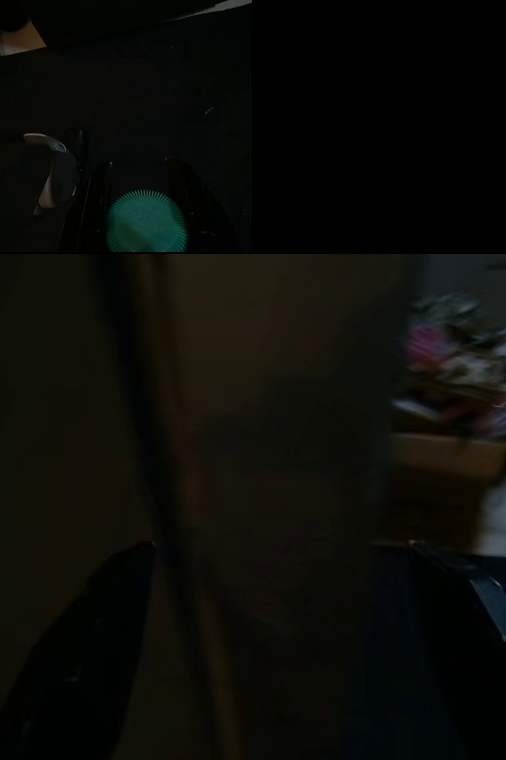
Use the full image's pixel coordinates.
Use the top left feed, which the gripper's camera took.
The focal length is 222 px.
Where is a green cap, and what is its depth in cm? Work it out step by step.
Pixel: (147, 226)
Edges: (107, 226), (186, 226)
Size in the image = 186 - 107 = 79 px
Real size ≈ 2.6 cm
Depth = focal length × real size / size in the image = 222 × 2.6 / 79 = 7.3 cm
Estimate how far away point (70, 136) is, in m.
0.607
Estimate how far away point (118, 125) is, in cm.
63.7
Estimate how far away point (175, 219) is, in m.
0.074
